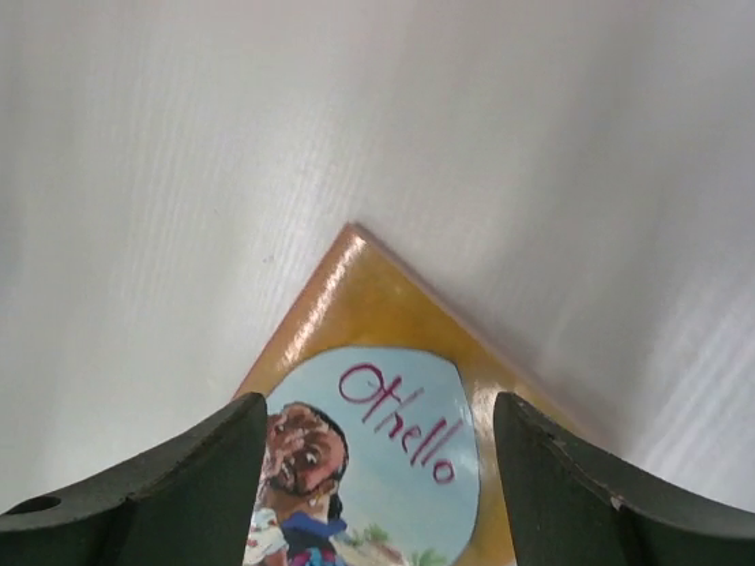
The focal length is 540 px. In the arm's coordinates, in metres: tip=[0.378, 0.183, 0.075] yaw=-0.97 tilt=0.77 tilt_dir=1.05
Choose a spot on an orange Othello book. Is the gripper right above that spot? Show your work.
Orange Othello book: pixel (379, 525)
Going straight down, the gripper lands at: (439, 359)
Offset right in the image ≈ -0.026 m
Offset up in the image ≈ -0.077 m
Image right, in the arm's axes = (cos(yaw), sin(yaw)) = (cos(-0.97), sin(-0.97)) = (0.565, -0.825)
Image up, in the arm's axes = (-sin(yaw), cos(yaw)) = (0.825, 0.565)
Move = offset right × image right + offset up × image up = -0.026 × (0.565, -0.825) + (-0.077) × (0.825, 0.565) = (-0.078, -0.022) m
New position = tip + move = (0.378, 0.183) + (-0.078, -0.022) = (0.300, 0.161) m
Distance to move = √((-0.078)² + (-0.022)²) = 0.081 m
Lined up (within 0.02 m)? 0.081 ≥ 0.02, so no
